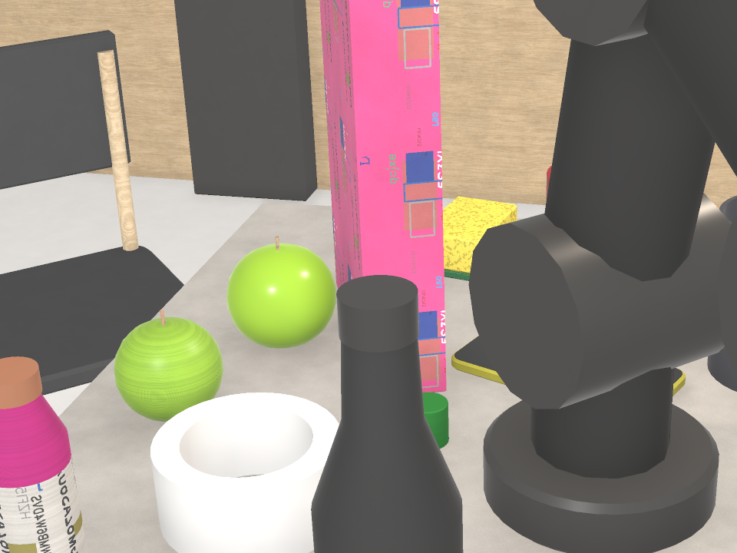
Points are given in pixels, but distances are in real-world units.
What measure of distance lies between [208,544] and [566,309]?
233 millimetres

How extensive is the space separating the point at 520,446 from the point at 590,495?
2.38 inches

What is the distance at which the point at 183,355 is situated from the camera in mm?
810

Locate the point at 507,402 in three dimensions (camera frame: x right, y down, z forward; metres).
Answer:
(0.092, 0.083, 0.847)

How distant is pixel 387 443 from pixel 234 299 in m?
0.440

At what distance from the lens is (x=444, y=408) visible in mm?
789

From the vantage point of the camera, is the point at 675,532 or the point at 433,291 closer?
the point at 675,532

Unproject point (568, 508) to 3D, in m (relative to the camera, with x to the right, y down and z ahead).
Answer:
(0.106, 0.123, 0.681)

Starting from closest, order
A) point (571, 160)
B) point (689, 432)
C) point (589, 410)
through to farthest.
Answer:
point (571, 160) < point (589, 410) < point (689, 432)

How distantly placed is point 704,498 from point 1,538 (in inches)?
14.70

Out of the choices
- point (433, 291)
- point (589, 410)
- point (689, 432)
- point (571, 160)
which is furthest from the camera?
point (433, 291)

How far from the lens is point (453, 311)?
973 millimetres

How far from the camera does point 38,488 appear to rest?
64.1 cm

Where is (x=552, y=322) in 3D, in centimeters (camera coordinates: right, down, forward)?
(9.3, 2.3, 64.8)

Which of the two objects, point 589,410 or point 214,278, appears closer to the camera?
point 589,410

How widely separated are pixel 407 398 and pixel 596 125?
0.654 ft

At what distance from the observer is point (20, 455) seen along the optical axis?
24.91 inches

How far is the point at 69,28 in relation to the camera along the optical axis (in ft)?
12.677

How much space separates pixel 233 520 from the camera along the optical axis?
2.246ft

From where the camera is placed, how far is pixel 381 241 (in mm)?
811

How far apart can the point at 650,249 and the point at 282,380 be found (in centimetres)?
33.3

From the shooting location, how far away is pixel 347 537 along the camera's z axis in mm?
485
